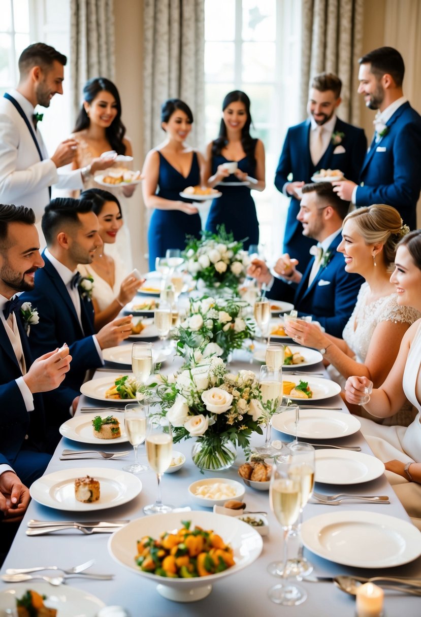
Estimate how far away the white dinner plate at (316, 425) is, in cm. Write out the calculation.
Edges: (272, 424), (360, 424)
Actual size ≈ 26.5 cm
Apparent size = 360 - 272 = 88 px
Focal length ≈ 670 px
Depth = focal length · actual size / apparent size = 670 · 26.5 / 88 = 201.8 cm
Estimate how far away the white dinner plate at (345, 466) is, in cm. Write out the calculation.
Edges: (315, 467), (384, 467)
Actual size ≈ 17.5 cm
Apparent size = 384 - 315 = 69 px
Depth = focal length · actual size / apparent size = 670 · 17.5 / 69 = 169.9 cm
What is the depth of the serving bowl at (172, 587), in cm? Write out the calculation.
Edges: (107, 548), (262, 548)
Actual size ≈ 28.3 cm
Apparent size = 262 - 107 = 155 px
Depth = focal length · actual size / apparent size = 670 · 28.3 / 155 = 122.3 cm
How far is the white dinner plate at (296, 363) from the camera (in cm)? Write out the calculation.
Edges: (252, 356), (322, 358)
Actual size ≈ 28.4 cm
Apparent size = √((322 - 252)² + (358 - 356)²) = 70 px
Depth = focal length · actual size / apparent size = 670 · 28.4 / 70 = 271.8 cm
